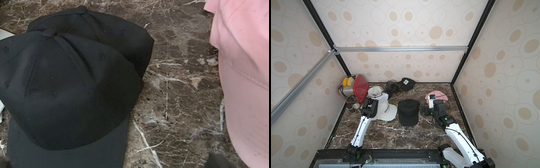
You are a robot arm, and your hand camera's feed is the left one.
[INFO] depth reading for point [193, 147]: 27.9 centimeters
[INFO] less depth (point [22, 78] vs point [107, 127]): Point [22, 78]
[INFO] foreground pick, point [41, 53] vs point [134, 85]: Point [41, 53]
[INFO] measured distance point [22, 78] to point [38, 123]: 4.9 centimeters
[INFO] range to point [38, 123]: 22.6 centimeters
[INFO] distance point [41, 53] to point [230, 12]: 21.8 centimeters
